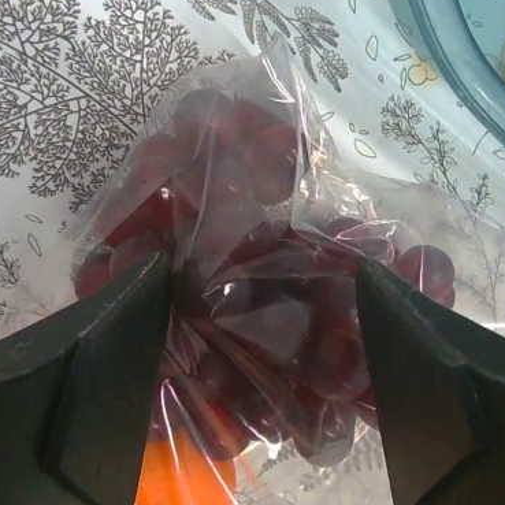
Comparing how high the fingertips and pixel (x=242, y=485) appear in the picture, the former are higher.
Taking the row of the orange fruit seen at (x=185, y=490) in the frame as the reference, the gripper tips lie above it.
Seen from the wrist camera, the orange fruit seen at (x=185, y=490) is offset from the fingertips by 0.024 metres left.
